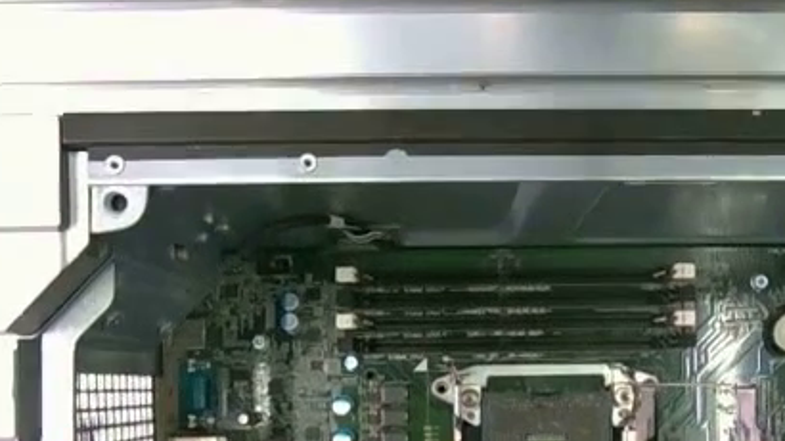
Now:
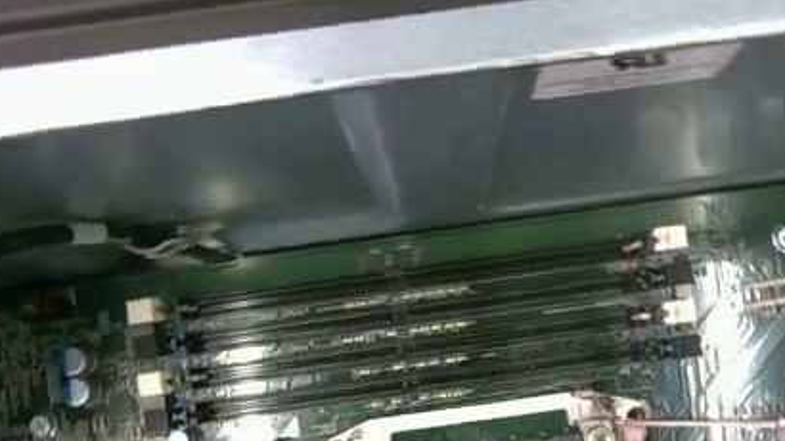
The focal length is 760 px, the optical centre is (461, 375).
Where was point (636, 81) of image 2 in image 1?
[677, 184]
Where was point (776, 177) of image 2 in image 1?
[757, 241]
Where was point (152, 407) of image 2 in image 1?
[341, 337]
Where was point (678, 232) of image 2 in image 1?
[689, 268]
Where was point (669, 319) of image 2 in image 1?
[677, 322]
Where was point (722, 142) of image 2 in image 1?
[724, 218]
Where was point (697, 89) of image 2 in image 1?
[707, 189]
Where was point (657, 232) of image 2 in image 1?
[676, 266]
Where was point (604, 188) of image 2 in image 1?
[646, 235]
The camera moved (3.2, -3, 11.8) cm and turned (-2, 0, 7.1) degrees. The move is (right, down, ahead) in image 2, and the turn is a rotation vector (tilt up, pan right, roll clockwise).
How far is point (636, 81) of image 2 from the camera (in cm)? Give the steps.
Match in image 1: (677, 184)
Lens distortion: small
With the camera's turn undone = (677, 184) rotated by (2, 0, -7.1) degrees = (652, 130)
Shift in y = 130 - 81 = 49 px
Pixels from centre = 130 - 375 = -245 px
Depth = (focal length × move down - pixels from centre × move ahead) / shift = (760 × (-3) - (-245) × 11.8) / 49 = (-2280 - (-2891)) / 49 = 611 / 49 = 12.5 cm
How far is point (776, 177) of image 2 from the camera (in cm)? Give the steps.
Match in image 1: (757, 241)
Lens distortion: small
With the camera's turn undone = (757, 241) rotated by (2, 0, -7.1) degrees = (739, 178)
Shift in x = 739 - 776 = -37 px
Pixels from centre = 739 - 461 = 278 px
Depth = (focal length × move right - pixels from centre × move ahead) / shift = (760 × 3.2 - 278 × 11.8) / (-37) = (2432 - 3280.4) / (-37) = -848.4 / (-37) = 22.9 cm
